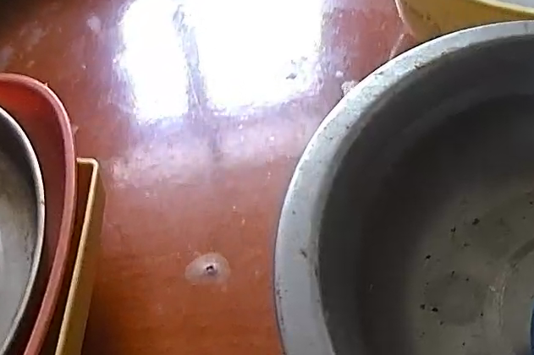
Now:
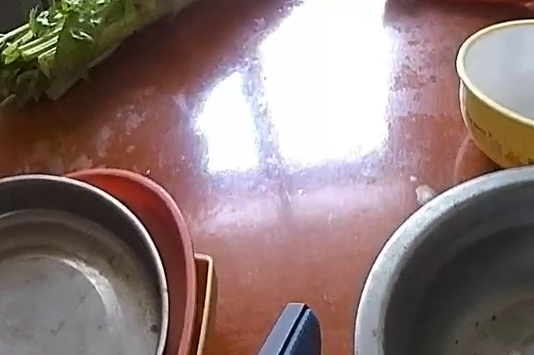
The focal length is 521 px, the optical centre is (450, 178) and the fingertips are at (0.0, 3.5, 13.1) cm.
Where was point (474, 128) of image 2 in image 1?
[410, 14]
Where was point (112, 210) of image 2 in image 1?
out of view
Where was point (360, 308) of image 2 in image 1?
[281, 221]
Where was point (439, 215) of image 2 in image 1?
[381, 93]
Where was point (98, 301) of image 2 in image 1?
out of view
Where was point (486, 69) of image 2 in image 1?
out of view
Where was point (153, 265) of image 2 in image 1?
[33, 178]
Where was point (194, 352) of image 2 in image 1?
[68, 277]
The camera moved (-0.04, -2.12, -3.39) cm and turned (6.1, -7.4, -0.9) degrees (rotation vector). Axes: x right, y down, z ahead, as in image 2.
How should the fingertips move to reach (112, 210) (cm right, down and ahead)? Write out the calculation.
Same point in image 1: out of view, so can't triangulate
Estimated depth ≈ 18.1 cm
Right of the camera ≈ -13.9 cm
Down from the camera ≈ 1.3 cm
From the fingertips = (right, down, depth) - fingertips = (-13.9, 1.3, 18.1) - (0.0, 3.5, 13.1) = (-13.9, -2.2, 5.0) cm
Would the fingertips close on that exact spot? no
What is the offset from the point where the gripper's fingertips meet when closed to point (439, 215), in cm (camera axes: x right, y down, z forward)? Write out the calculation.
Same point in image 1: (381, 93)
Lens distortion: small
Corrected for the turn = (381, 93) rotated by (-6.1, 7.4, 0.9) degrees = (450, 149)
Shift in y = 149 - 215 = -66 px
Pixels from centre = 149 - 178 = -29 px
Depth = (focal length * move down - pixels from centre * move ahead) / shift = (521 * (-2.12) - (-29) * (-3.39)) / (-66) = (-1104.52 - 98.31) / (-66) = -1202.83 / (-66) = 18.2 cm
Right of the camera = (x - centre x) * depth / focal length = (439 - 450) * 18.2 / 521 = -0.4 cm
Down from the camera = (y - centre y) * depth / focal length = (215 - 178) * 18.2 / 521 = 1.3 cm
From the fingertips = (right, down, depth) - fingertips = (-0.4, 1.3, 18.2) - (0.0, 3.5, 13.1) = (-0.4, -2.2, 5.1) cm
Would the fingertips close on that exact spot? no
